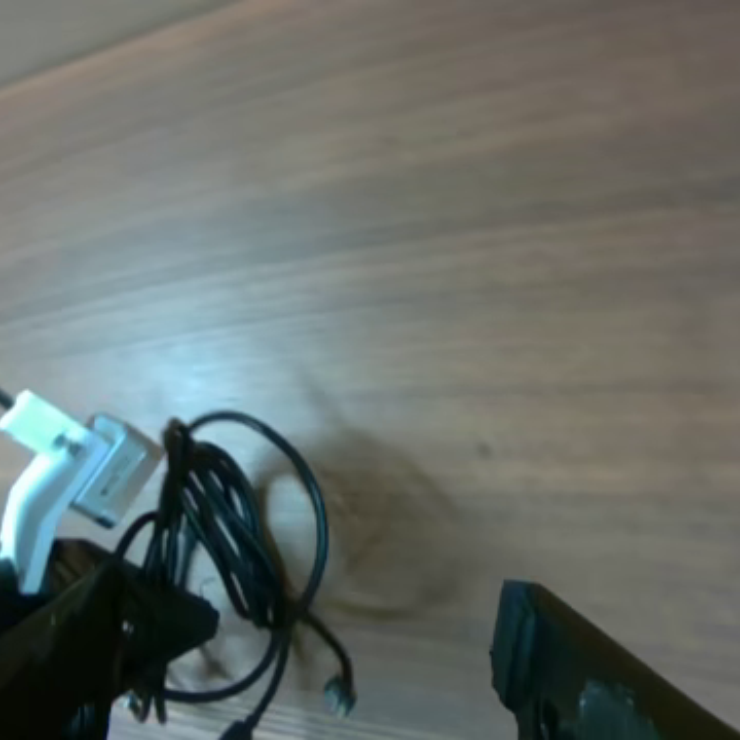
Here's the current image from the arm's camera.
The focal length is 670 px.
- Is the small plug at x=340, y=695 beyond where the jaws end up after a 90mm advance along their pointing direction? Reply YES or NO.
- YES
- How far does the small plug at x=340, y=695 sit to either side of the jaws?
- 11mm right
- To line the tool tip up with the small plug at x=340, y=695, do you move up or down in the image?
- down
